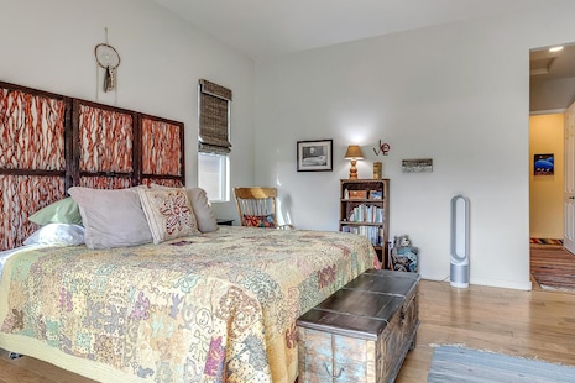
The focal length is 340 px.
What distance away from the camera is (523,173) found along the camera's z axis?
134 inches

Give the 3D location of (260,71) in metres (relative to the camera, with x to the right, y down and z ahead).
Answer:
(-0.37, -1.76, 5.09)

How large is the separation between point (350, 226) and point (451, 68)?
86.8 inches

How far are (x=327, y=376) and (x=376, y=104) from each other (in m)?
3.49

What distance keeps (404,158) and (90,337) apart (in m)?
3.52

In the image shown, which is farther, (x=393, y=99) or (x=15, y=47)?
(x=393, y=99)

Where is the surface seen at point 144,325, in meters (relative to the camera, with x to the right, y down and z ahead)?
(-0.59, 0.56, 1.46)

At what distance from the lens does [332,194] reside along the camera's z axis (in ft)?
14.9

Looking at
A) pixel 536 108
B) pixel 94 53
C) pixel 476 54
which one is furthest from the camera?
pixel 536 108

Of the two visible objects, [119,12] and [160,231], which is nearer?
[160,231]

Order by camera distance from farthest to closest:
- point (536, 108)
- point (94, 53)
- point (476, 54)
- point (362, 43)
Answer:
point (536, 108) > point (362, 43) > point (476, 54) > point (94, 53)

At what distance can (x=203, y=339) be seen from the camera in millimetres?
1267

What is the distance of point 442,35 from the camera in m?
3.83

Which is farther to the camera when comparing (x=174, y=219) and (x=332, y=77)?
(x=332, y=77)

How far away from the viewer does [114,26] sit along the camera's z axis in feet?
10.6

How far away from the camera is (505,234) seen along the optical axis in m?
3.49

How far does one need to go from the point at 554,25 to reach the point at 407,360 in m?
3.64

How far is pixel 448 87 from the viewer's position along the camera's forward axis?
380 cm

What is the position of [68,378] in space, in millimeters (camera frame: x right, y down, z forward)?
(-1187, 1031, 1961)

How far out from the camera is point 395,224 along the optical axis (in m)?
4.09

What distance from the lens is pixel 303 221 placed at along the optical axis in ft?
15.5

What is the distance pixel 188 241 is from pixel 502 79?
358 centimetres

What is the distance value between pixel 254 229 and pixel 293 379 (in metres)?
1.77
